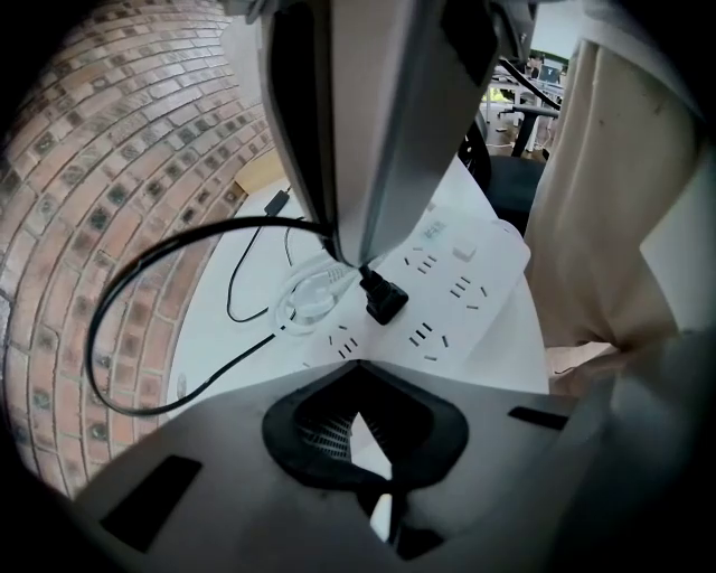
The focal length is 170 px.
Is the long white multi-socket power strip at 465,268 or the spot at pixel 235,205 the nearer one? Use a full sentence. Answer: When the long white multi-socket power strip at 465,268 and the spot at pixel 235,205 are compared by distance to the camera, the closer is the long white multi-socket power strip at 465,268.
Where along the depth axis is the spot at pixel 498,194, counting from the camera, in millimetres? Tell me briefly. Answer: The spot at pixel 498,194 sits 497 mm from the camera.
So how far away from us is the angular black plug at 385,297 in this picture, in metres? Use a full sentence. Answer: The distance from the camera to the angular black plug at 385,297 is 0.099 m.
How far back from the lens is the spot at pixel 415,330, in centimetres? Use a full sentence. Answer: From where the picture was taken, the spot at pixel 415,330 is about 10.4 cm away.
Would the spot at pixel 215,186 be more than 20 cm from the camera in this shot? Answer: yes
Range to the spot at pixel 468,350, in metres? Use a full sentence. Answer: Seen from the camera, the spot at pixel 468,350 lies at a depth of 0.087 m.
